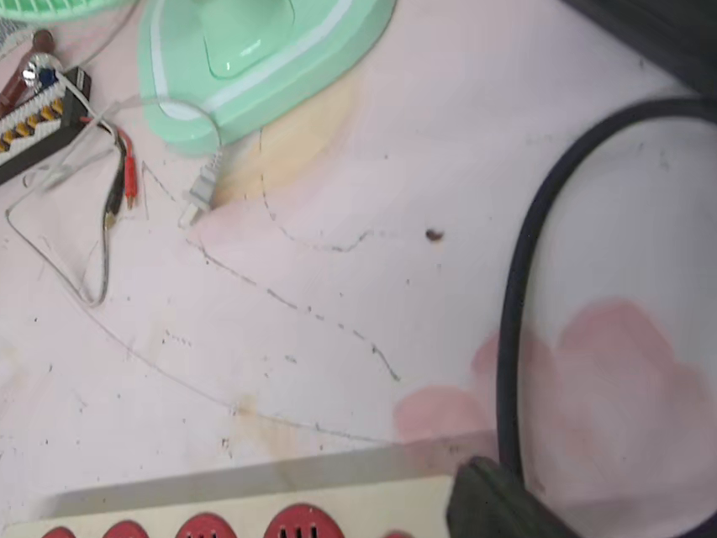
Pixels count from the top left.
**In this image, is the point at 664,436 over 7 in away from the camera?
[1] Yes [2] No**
1

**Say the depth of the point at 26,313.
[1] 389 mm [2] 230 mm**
1

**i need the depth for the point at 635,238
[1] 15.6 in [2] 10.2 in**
2

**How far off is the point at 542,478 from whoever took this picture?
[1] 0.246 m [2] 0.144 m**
1

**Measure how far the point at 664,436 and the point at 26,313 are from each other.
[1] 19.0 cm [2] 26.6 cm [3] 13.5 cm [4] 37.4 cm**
4

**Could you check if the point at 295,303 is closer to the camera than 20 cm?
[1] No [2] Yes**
1

